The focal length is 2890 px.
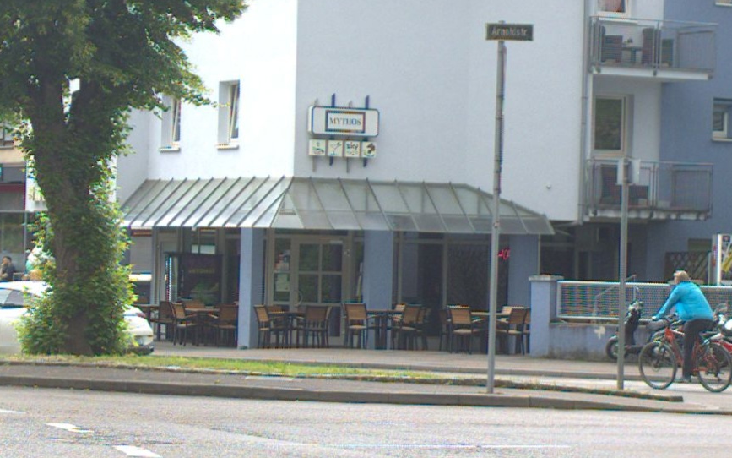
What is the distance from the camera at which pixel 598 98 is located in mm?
58615

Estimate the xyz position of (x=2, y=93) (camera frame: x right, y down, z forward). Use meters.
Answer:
(-4.80, -1.79, 38.20)

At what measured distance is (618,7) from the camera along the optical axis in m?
58.6

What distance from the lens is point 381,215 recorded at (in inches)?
2216

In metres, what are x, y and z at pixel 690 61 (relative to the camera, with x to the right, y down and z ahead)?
(6.76, -3.46, 60.74)

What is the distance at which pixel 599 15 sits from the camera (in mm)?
58606

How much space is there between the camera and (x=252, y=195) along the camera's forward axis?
58.4 meters

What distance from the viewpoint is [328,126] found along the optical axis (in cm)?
5655

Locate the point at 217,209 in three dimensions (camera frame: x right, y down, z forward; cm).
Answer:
(-300, -40, 5838)

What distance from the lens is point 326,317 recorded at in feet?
202

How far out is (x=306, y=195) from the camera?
184 ft

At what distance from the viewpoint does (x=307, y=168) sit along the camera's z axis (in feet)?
187
